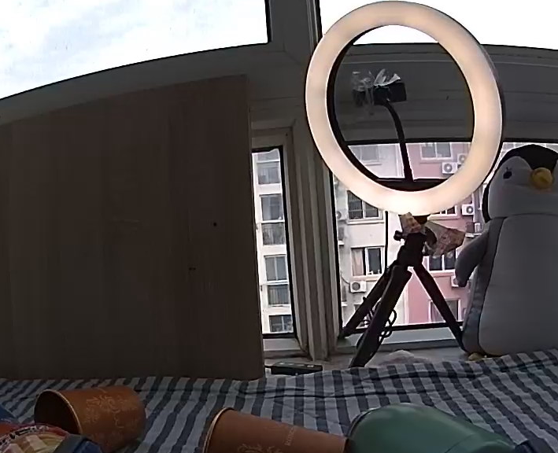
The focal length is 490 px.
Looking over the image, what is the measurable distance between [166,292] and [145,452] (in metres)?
0.262

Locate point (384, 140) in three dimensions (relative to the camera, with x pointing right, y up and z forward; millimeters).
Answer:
(137, 116, 625)

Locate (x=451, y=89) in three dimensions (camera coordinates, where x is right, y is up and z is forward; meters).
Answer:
(0.232, 0.195, 0.620)

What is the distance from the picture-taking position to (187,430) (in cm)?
42.1

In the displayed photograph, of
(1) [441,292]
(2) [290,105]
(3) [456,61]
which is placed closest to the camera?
(3) [456,61]

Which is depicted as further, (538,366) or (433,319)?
(433,319)

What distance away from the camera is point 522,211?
572 mm

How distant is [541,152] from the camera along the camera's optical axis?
58.3 centimetres

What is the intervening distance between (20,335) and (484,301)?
66.0 centimetres

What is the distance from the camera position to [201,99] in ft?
2.098

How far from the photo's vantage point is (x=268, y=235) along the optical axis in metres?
0.710

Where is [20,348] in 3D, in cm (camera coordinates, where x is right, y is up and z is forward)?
(-38.9, -16.7, 63.2)

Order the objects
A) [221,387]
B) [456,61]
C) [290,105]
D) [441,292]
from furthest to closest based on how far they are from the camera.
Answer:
[290,105]
[441,292]
[221,387]
[456,61]

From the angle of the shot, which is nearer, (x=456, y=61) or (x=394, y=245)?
(x=456, y=61)

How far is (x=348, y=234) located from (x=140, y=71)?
397 mm

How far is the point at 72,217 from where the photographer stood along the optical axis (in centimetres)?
64.3

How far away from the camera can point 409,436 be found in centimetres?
24.3

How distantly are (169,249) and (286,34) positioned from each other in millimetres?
347

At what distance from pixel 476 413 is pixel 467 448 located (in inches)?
8.45

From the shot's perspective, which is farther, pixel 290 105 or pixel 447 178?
pixel 290 105

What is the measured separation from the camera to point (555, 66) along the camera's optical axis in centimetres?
61.0

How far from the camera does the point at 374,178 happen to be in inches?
23.45

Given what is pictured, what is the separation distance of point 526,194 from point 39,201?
675mm
